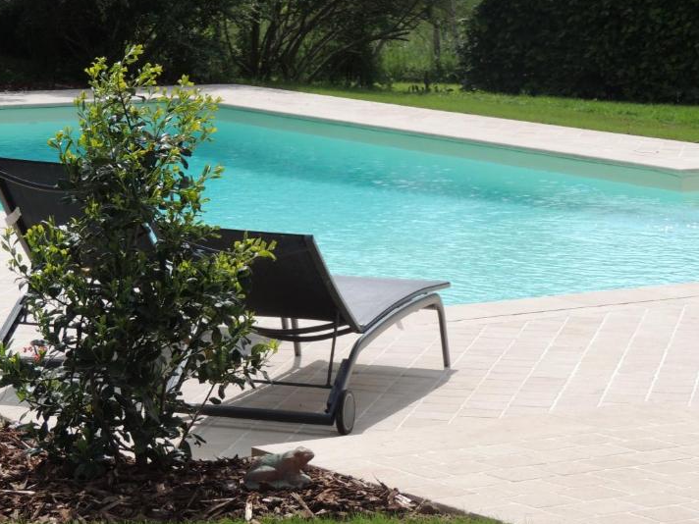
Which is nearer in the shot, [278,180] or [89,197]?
[89,197]

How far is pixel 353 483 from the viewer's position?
394cm

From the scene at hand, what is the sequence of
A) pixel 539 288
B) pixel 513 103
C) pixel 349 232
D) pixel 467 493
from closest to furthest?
pixel 467 493
pixel 539 288
pixel 349 232
pixel 513 103

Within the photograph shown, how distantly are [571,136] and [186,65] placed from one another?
809 centimetres

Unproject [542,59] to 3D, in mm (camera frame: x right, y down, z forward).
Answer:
(2873, -3020, 19171)

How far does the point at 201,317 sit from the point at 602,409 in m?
1.78

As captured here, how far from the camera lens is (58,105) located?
55.4 feet

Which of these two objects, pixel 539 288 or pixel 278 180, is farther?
pixel 278 180

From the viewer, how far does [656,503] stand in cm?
383

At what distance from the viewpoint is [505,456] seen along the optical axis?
4280 mm

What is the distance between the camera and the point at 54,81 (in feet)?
64.2

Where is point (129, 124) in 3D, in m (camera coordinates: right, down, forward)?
(-0.70, -0.44, 4.05)

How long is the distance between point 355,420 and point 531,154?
26.7 feet

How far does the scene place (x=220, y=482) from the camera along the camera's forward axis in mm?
3992

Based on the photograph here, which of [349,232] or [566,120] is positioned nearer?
[349,232]

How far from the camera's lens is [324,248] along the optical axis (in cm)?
1023

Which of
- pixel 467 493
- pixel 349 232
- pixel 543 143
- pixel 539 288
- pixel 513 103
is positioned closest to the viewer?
pixel 467 493

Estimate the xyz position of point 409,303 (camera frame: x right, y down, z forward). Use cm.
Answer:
(26, 18, 559)

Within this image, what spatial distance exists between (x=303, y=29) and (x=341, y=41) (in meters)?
0.68

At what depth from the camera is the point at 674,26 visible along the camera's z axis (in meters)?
17.5

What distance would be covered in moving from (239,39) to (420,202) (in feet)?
33.6

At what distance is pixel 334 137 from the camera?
15.2m

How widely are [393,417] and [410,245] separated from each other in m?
5.16
